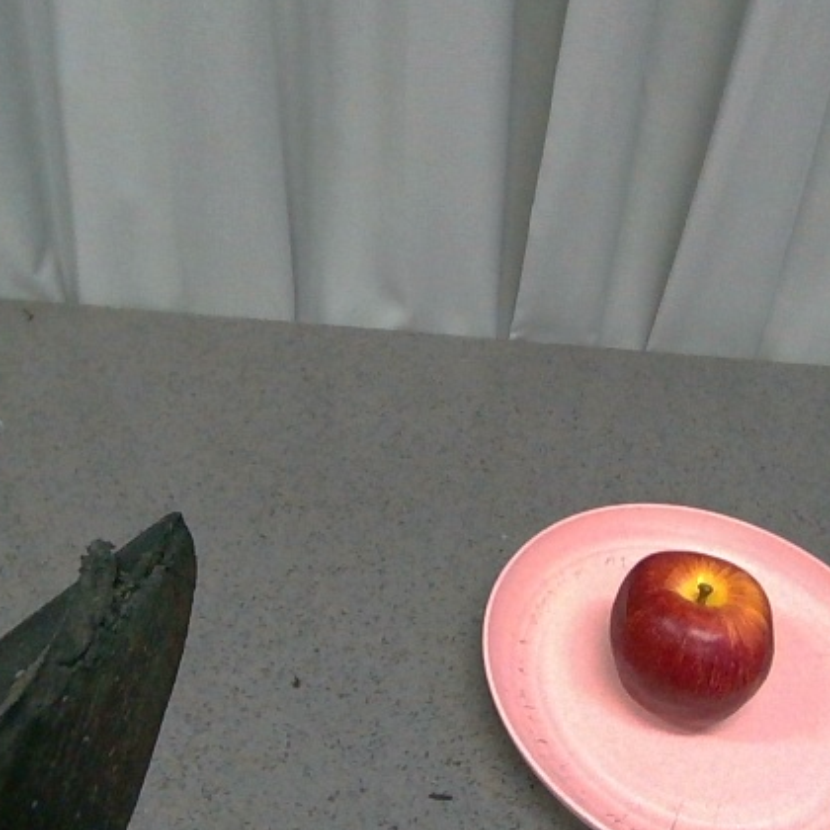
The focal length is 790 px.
From the hand camera, give the plate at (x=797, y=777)'s vertical offset from the gripper centerline. Answer in inches.
10.8 down
From the hand camera, give the apple's vertical offset from the gripper centerline. Answer in inches.
7.9 down
remaining gripper advance to the apple? Answer in inches. Leave out the unit.
7.2
What's the z-distance of the plate from the camera? Answer in inches. Leave out the unit.
14.6
Which way must you shift to be aligned with the apple: left or right?
right
Relative to the hand, does the plate fall on the left or right?
right
